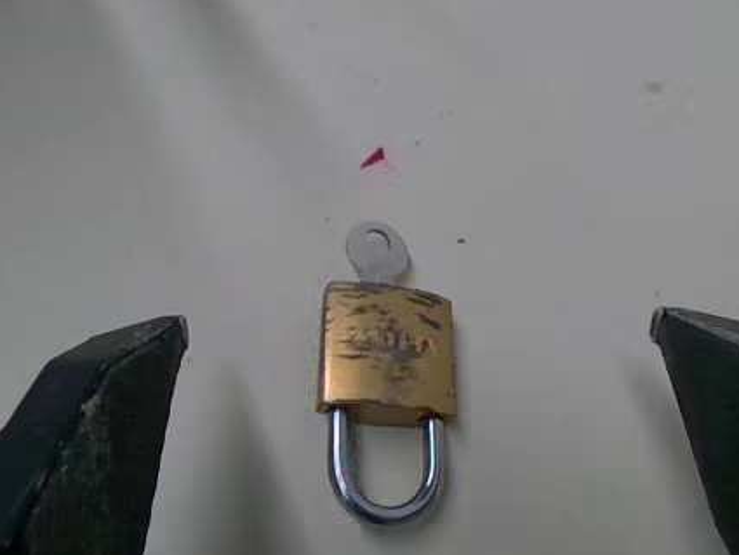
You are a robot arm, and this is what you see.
What's the distance to point [207, 105] from the camera position (millimeters)?
166

Need depth of point [207, 453] from the camera. Measure in millimeters.
125

If I'm looking through this camera, how far away is the brass padlock located at [388, 352] (millimeters)?
127

i need the depth for the key located at [374, 249]
Measure in millimeters.
147

Tell me how far it is between point [207, 453] and the key located at [374, 249]. Measure in millimeters.
54

